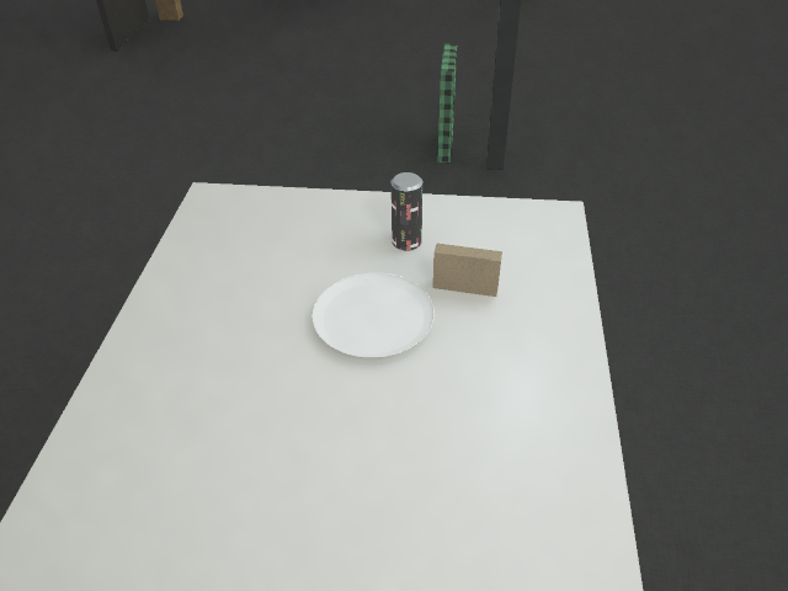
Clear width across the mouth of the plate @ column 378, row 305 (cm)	19
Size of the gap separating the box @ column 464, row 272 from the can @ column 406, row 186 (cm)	8
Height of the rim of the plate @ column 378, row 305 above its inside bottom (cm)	1
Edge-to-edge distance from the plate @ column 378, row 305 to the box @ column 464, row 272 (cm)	2
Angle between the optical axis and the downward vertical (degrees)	48
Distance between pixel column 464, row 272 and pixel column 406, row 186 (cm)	17
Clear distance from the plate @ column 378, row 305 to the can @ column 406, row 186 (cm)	8
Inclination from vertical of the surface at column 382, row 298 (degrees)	90
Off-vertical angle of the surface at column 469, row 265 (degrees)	0
